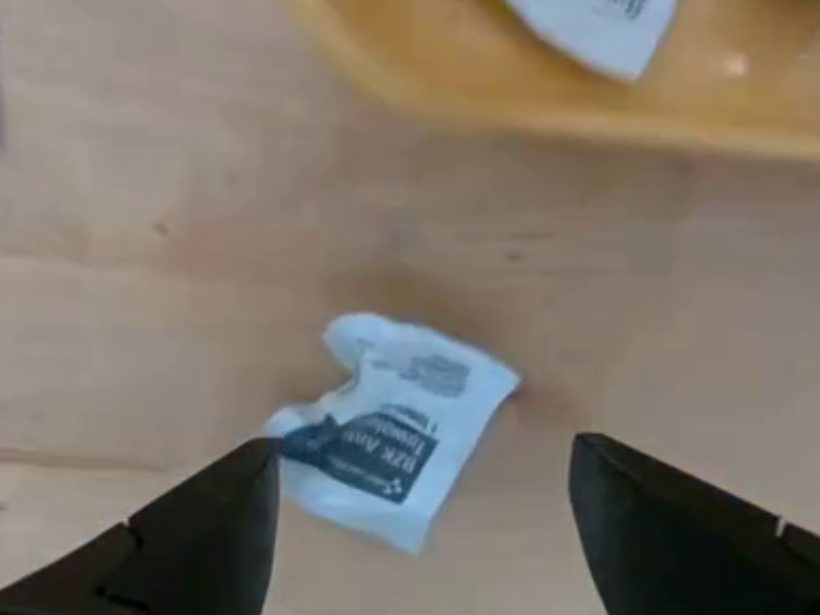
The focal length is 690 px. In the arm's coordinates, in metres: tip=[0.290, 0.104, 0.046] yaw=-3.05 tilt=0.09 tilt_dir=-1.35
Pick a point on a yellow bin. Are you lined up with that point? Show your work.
Yellow bin: pixel (481, 80)
Spot straight below the gripper: (407, 371)
Gap right in the image ≈ 0.015 m
Gap up in the image ≈ 0.061 m
Image right, in the arm's axes = (cos(yaw), sin(yaw)) = (cos(-3.05), sin(-3.05)) = (-0.996, -0.091)
Image up, in the arm's axes = (-sin(yaw), cos(yaw)) = (0.091, -0.996)
Move = gap right * image right + gap up * image up = 0.015 * (-0.996, -0.091) + 0.061 * (0.091, -0.996) = (-0.009, -0.062) m
Goal = tip + move = (0.290, 0.104) + (-0.009, -0.062) = (0.281, 0.042) m
Length of the move = sqrt((-0.009)^2 + (-0.062)^2) = 0.063 m
Lined up (within 0.02 m)? 0.063 >= 0.02, so no
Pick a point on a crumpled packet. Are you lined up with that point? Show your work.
Crumpled packet: pixel (391, 426)
Spot straight below the gripper: (407, 371)
Gap right in the image ≈ -0.003 m
Gap up in the image ≈ -0.013 m
Image right, in the arm's axes = (cos(yaw), sin(yaw)) = (cos(-3.05), sin(-3.05)) = (-0.996, -0.091)
Image up, in the arm's axes = (-sin(yaw), cos(yaw)) = (0.091, -0.996)
Move = gap right * image right + gap up * image up = -0.003 * (-0.996, -0.091) + (-0.013) * (0.091, -0.996) = (0.002, 0.013) m
Goal = tip + move = (0.290, 0.104) + (0.002, 0.013) = (0.292, 0.117) m
Length of the move = sqrt(0.002^2 + 0.013^2) = 0.013 m
Lined up (within 0.02 m)? 0.013 < 0.02, so yes
